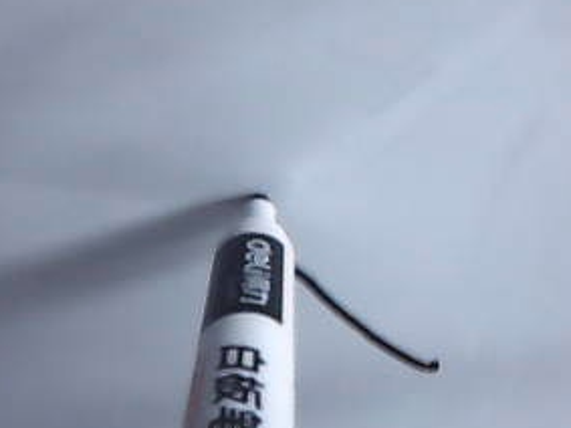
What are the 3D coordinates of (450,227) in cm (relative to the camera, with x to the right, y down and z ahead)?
(3.4, 0.3, 18.8)

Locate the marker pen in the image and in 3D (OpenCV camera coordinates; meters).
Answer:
(233, 406), at (-0.007, 0.026, 0.125)

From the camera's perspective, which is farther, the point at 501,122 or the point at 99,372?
the point at 99,372

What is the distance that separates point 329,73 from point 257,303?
2.13 inches

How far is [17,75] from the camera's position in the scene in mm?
210

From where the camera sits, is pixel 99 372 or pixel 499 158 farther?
pixel 99 372

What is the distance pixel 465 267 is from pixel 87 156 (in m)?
0.09

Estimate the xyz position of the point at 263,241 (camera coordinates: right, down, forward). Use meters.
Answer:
(-0.004, 0.005, 0.171)

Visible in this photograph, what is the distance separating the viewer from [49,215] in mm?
228

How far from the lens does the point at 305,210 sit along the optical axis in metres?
0.20

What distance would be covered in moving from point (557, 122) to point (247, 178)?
68 millimetres

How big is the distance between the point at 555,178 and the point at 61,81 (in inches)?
4.30

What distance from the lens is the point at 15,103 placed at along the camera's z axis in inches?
8.45

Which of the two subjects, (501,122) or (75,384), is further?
(75,384)

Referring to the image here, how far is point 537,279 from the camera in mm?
186

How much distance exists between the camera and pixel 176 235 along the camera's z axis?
216 millimetres

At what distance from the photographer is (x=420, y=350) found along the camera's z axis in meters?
0.21

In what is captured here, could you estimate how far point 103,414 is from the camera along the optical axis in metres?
0.26
